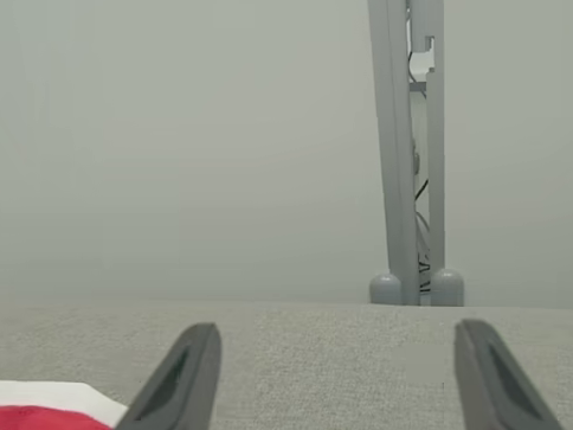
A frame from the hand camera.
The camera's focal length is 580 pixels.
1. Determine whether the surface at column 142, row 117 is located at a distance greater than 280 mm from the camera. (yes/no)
yes
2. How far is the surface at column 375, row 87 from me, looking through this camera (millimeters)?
619 mm
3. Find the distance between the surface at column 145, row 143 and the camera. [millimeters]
712 mm
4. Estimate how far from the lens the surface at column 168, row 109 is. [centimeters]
68.9 cm
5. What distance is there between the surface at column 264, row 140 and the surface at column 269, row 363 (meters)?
0.373 m
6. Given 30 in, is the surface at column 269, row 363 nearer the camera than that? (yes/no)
yes
